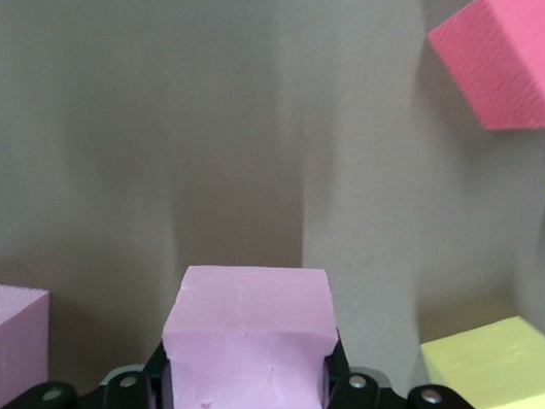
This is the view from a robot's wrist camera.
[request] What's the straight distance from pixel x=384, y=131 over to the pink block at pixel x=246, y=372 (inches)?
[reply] ~5.7in
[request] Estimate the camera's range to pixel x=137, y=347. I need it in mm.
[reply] ~239mm
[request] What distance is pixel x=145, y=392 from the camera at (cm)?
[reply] ~11.0cm
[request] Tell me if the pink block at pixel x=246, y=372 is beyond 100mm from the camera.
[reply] yep
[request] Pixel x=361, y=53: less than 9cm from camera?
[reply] nope
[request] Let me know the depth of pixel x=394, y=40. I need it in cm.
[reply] ~20.8cm
